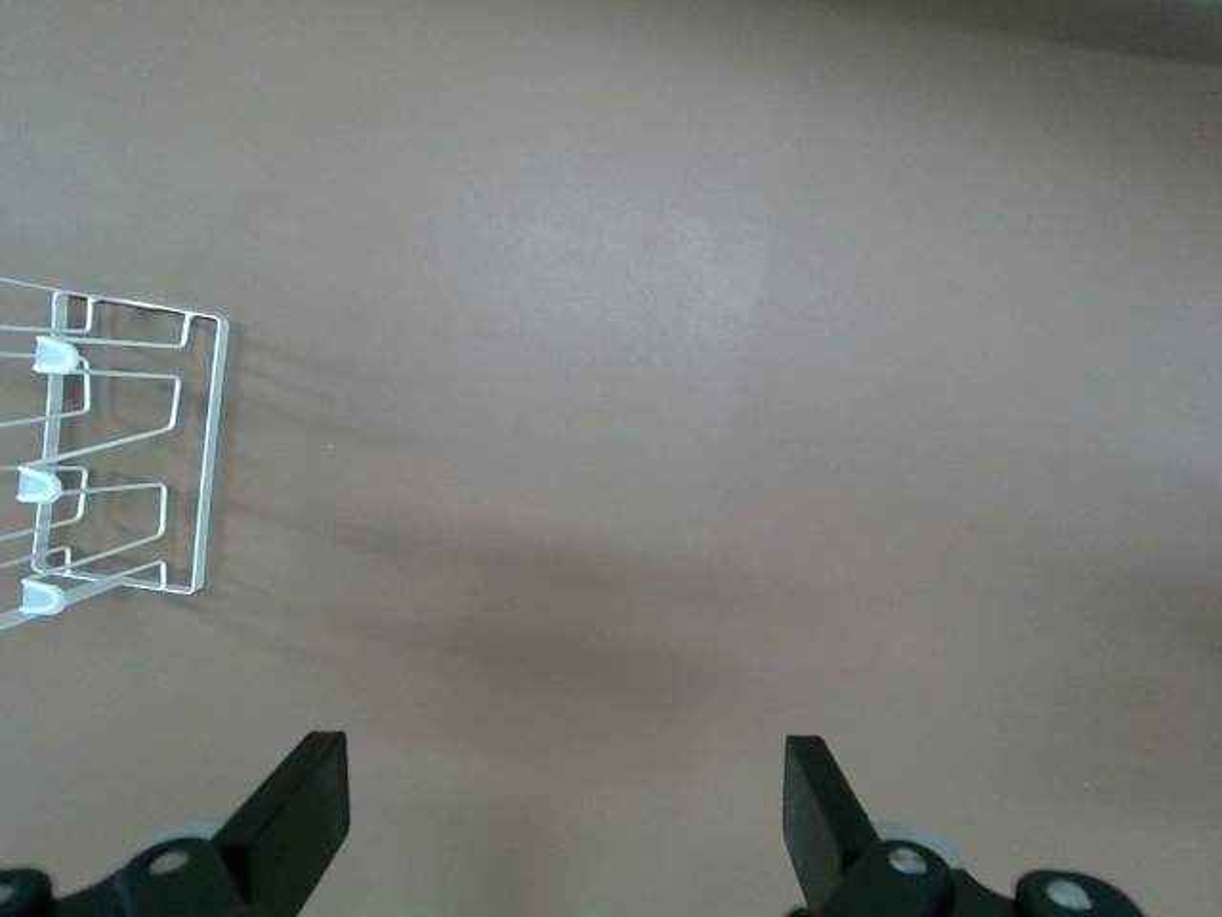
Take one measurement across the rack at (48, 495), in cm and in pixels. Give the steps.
Actual size ≈ 23.2 cm
Edges: (114, 298), (114, 587)
Size in pixels = 587 - 298 = 289 px
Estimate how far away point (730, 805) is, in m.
0.62
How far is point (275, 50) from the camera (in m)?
0.56
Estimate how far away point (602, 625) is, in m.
0.61
